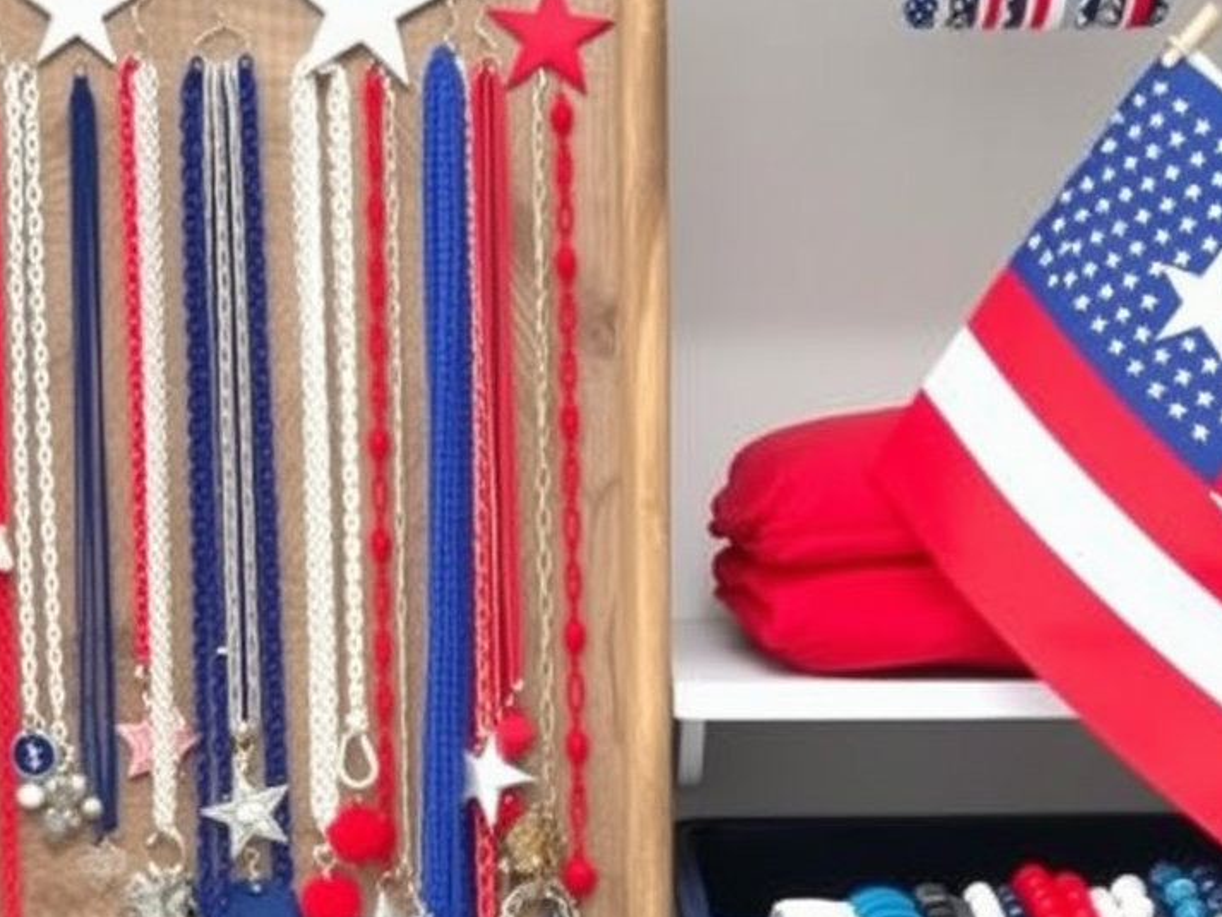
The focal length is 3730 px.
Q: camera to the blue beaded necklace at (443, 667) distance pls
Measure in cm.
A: around 156.2 centimetres
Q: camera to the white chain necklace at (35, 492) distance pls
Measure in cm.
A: around 156.0 centimetres
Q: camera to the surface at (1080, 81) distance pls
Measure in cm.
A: around 183.2 centimetres
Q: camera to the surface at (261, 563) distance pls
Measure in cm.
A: around 156.4 centimetres
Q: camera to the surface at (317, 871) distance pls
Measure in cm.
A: around 158.9 centimetres
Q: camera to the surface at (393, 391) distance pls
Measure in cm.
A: around 155.5 centimetres
